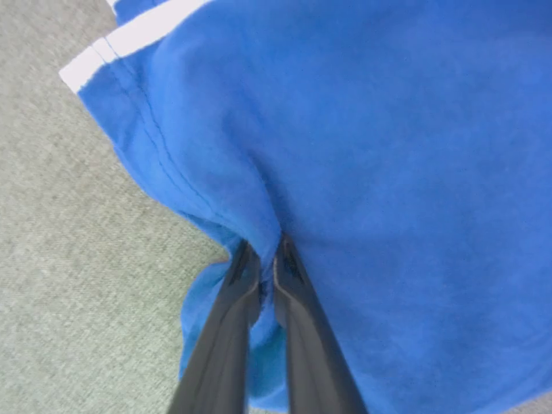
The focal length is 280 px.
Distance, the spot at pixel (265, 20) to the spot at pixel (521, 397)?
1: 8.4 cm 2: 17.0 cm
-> 2
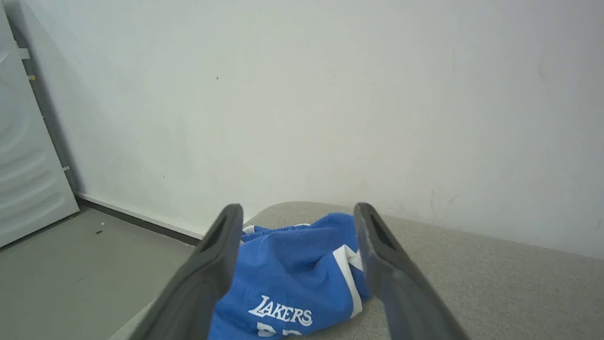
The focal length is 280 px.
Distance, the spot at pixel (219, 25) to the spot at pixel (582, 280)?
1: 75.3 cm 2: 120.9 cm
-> 1
